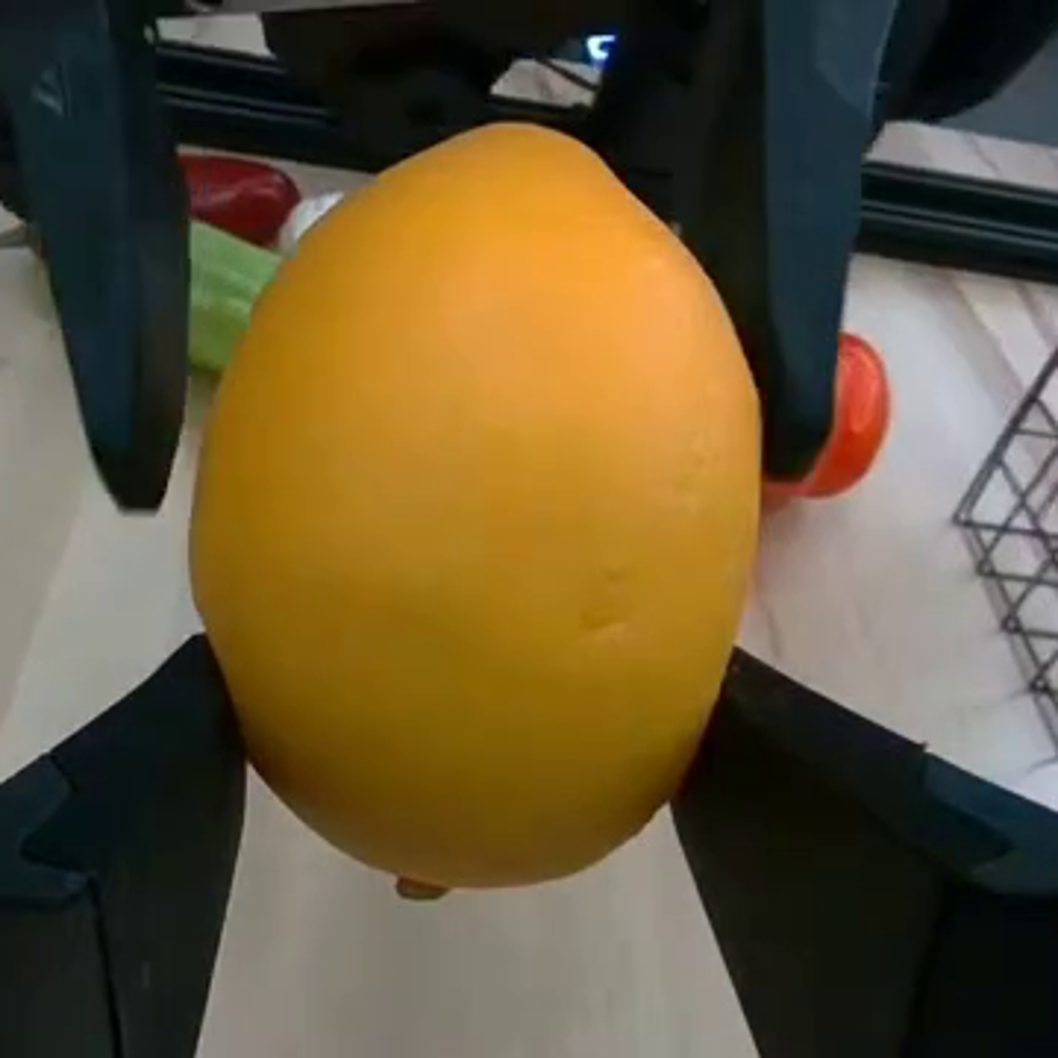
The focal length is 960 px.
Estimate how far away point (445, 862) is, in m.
0.088
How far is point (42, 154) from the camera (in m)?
0.102
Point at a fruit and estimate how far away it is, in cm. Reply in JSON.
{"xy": [471, 542], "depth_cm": 7.7}
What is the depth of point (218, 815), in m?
0.087
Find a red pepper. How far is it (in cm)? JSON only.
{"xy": [245, 195], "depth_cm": 40.8}
